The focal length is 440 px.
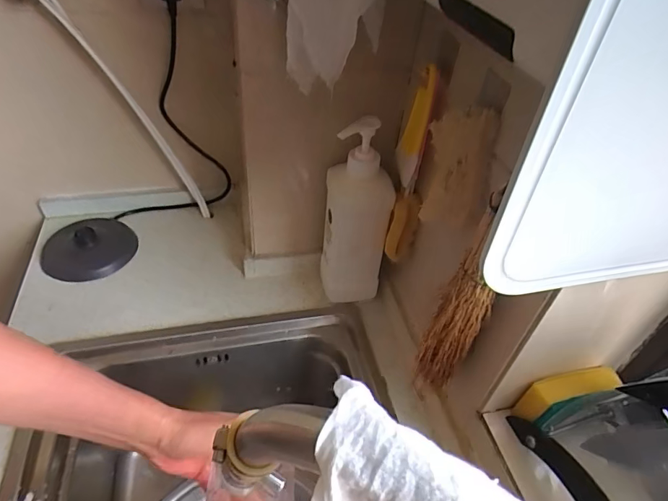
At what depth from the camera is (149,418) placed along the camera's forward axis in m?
0.40

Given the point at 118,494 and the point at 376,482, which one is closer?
the point at 376,482

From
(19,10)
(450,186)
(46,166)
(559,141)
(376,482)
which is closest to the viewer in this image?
(376,482)

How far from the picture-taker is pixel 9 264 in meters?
0.77

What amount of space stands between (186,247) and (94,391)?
0.38 metres

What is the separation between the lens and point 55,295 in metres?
0.64

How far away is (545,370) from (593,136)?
0.922 feet

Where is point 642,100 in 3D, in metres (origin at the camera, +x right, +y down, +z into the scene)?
(0.162, -0.079, 0.232)

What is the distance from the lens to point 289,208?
66.6 centimetres

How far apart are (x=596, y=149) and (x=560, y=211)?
1.64 inches

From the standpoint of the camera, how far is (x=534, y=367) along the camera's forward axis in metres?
0.44

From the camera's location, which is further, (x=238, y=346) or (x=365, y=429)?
(x=238, y=346)

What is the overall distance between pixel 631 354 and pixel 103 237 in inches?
28.55

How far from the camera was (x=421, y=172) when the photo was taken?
514 millimetres

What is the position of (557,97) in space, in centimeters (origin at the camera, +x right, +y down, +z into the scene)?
(10.6, -7.3, 21.0)

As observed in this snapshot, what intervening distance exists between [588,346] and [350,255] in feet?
1.02

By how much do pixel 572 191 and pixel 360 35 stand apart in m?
0.28

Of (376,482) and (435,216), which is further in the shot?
(435,216)

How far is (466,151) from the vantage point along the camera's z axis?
1.386 feet

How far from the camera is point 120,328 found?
61.5 cm

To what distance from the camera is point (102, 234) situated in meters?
0.70

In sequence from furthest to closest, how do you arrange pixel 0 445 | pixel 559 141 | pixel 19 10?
pixel 19 10 > pixel 0 445 > pixel 559 141

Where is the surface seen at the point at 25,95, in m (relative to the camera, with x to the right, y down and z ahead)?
(-0.453, -0.228, 0.649)
